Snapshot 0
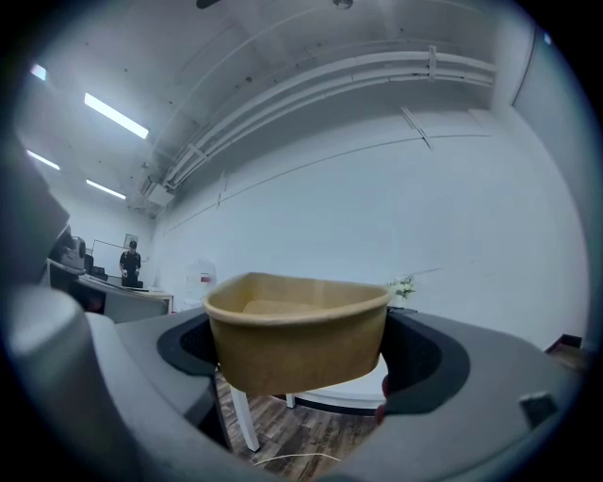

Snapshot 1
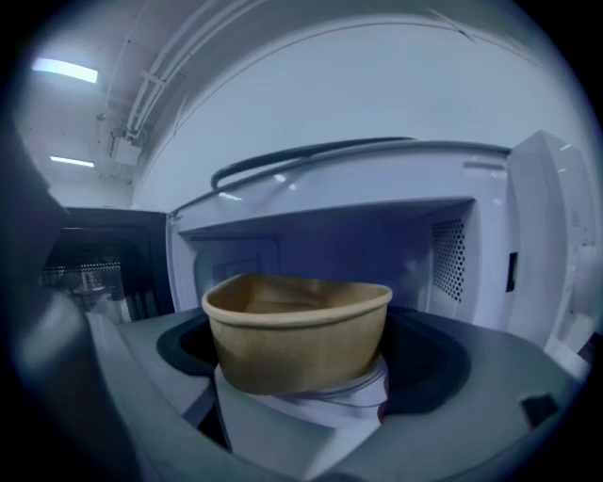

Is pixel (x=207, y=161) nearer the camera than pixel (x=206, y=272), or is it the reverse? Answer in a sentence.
It looks like pixel (x=206, y=272) is nearer.
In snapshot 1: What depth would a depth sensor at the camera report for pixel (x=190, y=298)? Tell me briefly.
Somewhere near 18 cm.
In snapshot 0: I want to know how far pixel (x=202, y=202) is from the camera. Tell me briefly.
226 cm, roughly.
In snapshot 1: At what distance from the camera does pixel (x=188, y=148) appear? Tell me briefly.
Close to 83 cm.
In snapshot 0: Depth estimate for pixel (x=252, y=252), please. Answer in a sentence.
It's roughly 144 cm from the lens.
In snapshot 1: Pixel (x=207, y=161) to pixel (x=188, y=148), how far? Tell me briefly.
Somewhere around 44 cm.
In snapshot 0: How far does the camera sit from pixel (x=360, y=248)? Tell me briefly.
Maybe 101 cm.
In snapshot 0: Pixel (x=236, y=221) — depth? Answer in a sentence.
I'd say 168 cm.
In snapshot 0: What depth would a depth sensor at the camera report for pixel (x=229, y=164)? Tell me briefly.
Roughly 220 cm.
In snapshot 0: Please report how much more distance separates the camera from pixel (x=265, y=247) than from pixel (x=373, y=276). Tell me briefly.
46 cm farther.
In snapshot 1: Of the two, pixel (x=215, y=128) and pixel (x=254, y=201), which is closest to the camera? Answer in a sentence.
It looks like pixel (x=254, y=201) is nearer.
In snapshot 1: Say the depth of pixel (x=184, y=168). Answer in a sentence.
I'd say 83 cm.
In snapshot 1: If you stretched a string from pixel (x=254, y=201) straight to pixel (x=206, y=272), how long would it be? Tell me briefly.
Close to 18 cm.
